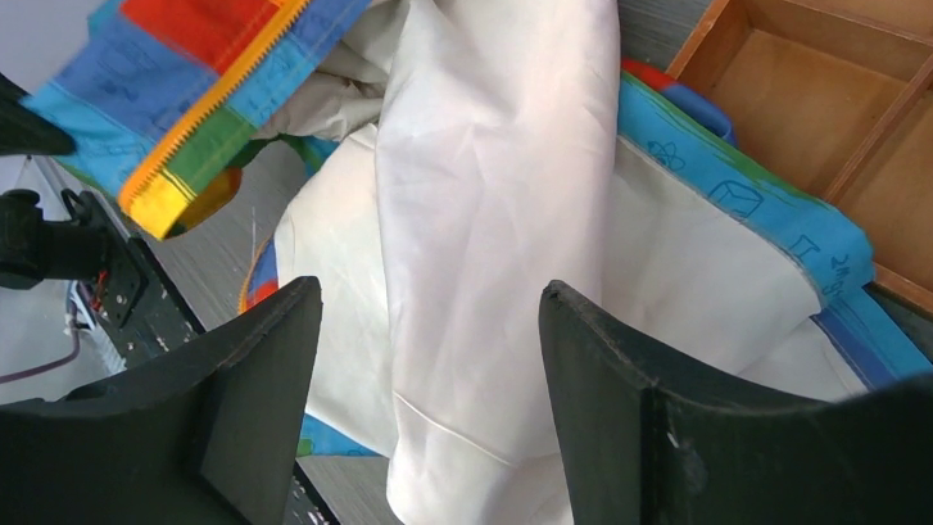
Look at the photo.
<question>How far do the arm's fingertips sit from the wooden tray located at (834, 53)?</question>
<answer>248 mm</answer>
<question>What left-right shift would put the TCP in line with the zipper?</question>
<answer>102 mm left</answer>
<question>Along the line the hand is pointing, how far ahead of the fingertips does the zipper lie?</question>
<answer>175 mm</answer>
